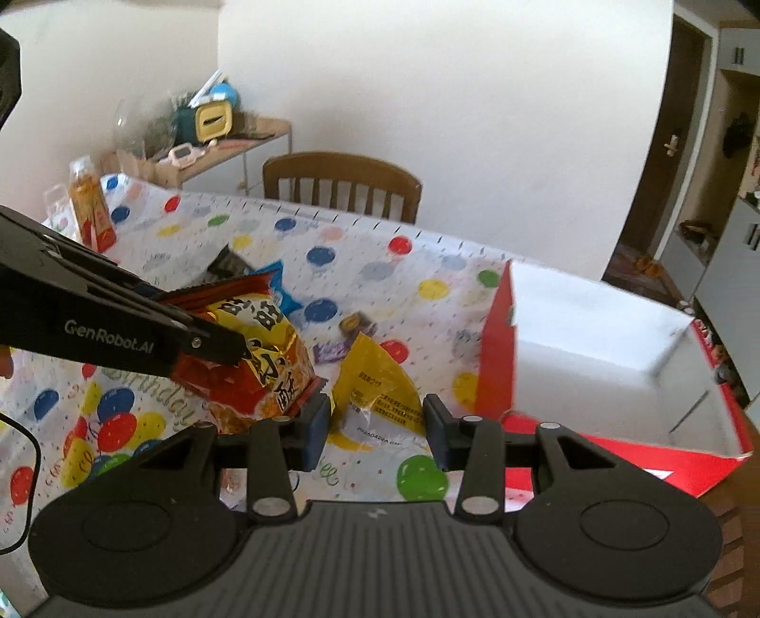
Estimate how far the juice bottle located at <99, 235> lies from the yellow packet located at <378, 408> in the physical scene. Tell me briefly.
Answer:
My estimate is 64.8 cm.
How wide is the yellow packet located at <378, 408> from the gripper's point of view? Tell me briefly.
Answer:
3.3 cm, roughly.
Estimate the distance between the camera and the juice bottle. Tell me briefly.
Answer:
Looks like 49.0 cm.
